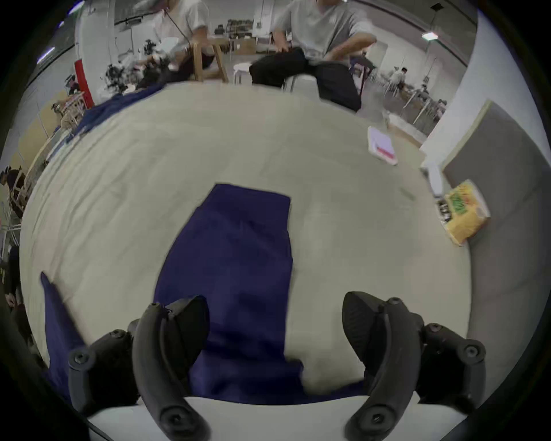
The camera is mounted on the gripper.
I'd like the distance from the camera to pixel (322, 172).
239 mm
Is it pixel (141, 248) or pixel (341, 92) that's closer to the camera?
pixel (141, 248)
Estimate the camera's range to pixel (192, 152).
232 mm
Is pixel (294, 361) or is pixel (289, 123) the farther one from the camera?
pixel (289, 123)
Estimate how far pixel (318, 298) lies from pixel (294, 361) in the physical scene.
69 mm
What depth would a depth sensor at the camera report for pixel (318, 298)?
151 mm
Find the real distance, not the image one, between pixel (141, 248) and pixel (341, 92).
875 mm
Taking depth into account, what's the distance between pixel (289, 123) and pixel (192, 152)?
202 mm
